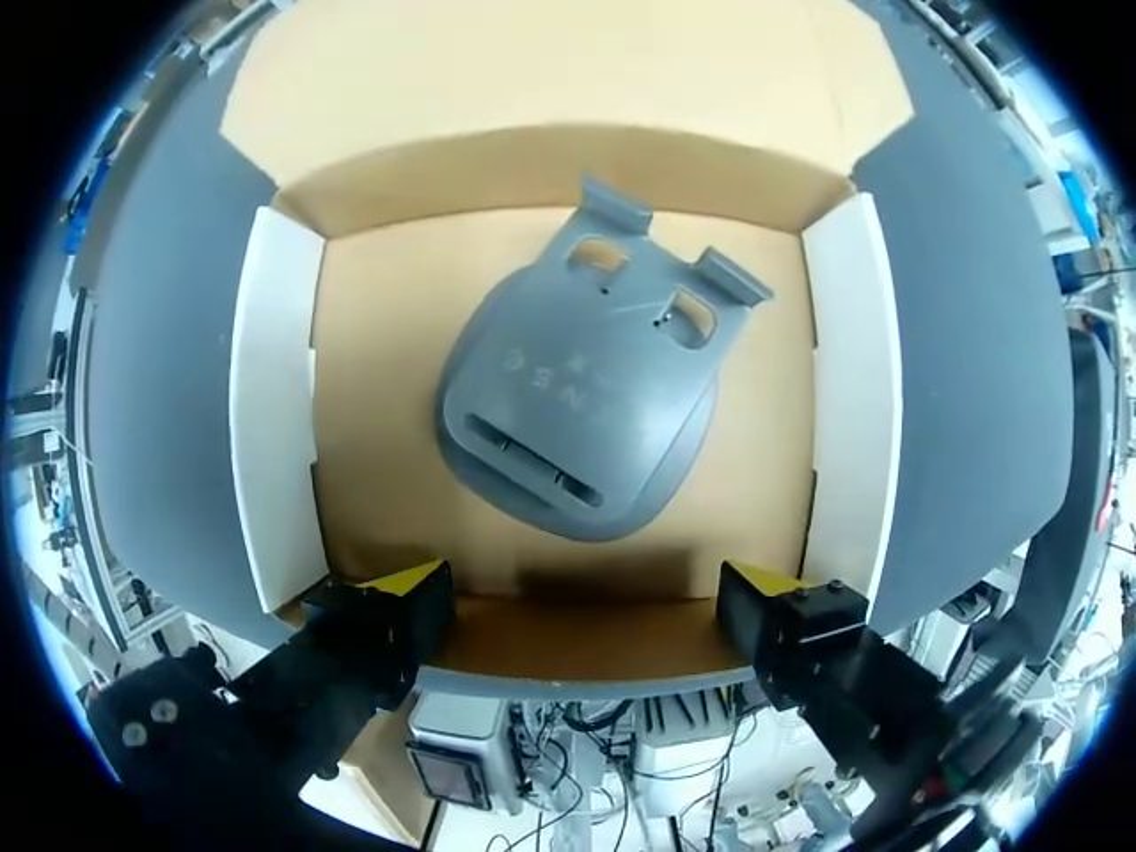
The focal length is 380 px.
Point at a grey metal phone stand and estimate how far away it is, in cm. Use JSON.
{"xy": [577, 414], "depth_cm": 10.7}
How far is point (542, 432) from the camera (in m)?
0.108
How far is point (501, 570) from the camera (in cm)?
12.8
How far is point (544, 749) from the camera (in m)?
0.754
